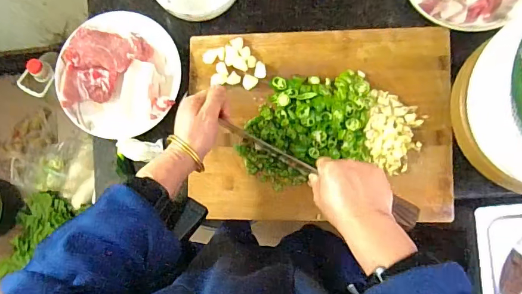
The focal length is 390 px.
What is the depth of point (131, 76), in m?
0.578
